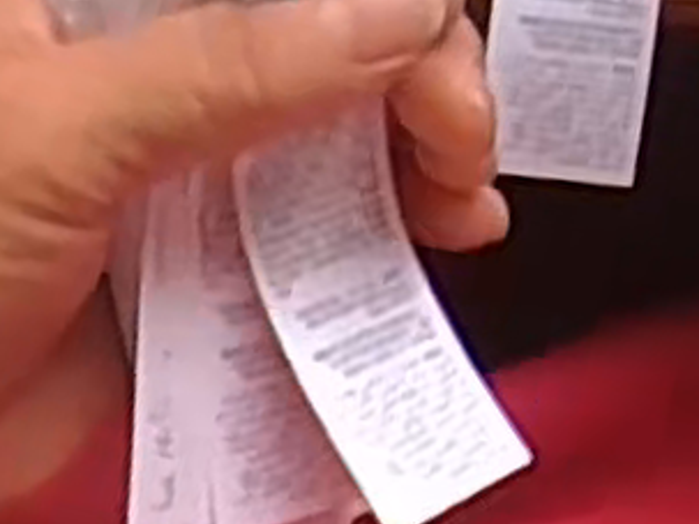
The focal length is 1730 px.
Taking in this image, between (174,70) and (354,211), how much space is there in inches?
2.03

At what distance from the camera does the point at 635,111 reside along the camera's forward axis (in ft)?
1.086

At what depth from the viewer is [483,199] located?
289mm

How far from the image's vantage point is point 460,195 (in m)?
0.286

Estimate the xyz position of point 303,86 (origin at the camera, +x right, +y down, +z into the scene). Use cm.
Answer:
(-0.6, -2.5, 24.6)

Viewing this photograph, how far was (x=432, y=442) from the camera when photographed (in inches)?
10.99

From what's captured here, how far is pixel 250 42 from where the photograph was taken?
0.245 meters

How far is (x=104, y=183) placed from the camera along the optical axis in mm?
247

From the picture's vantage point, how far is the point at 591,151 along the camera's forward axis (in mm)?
334

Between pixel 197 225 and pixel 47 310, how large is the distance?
0.093 ft

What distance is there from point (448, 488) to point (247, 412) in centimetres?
3.5

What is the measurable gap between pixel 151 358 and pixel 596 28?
11.2cm

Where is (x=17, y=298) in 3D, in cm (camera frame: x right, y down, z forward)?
(-4.7, 0.5, 25.1)

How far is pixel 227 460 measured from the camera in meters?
0.283

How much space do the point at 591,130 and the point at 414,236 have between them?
5.9 cm

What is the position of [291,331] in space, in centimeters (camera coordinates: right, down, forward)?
(-0.9, 1.1, 27.6)

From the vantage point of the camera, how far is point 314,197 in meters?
0.281
